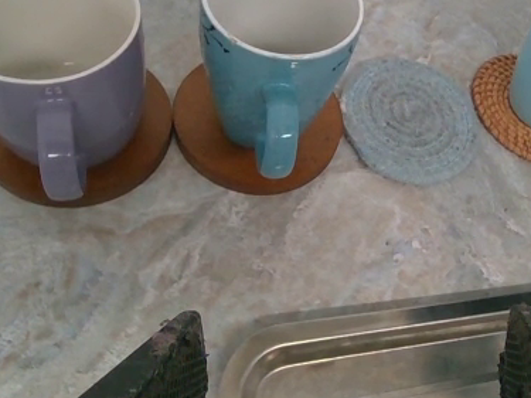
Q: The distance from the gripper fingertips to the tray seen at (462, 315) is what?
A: The tray seen at (462, 315) sits 24.5 cm from the gripper's fingertips.
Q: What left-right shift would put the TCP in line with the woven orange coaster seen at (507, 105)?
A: The lateral move that lines the hand up with the woven orange coaster seen at (507, 105) is 12.1 cm to the right.
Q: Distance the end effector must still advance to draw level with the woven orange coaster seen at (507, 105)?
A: The gripper's remaining advance to be level with the woven orange coaster seen at (507, 105) is 32.6 cm.
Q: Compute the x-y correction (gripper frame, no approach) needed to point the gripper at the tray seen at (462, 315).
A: In the gripper's own frame, pointing the fingers straight at the tray seen at (462, 315) calls for a shift of 6.5 cm to the right and 16.2 cm down.
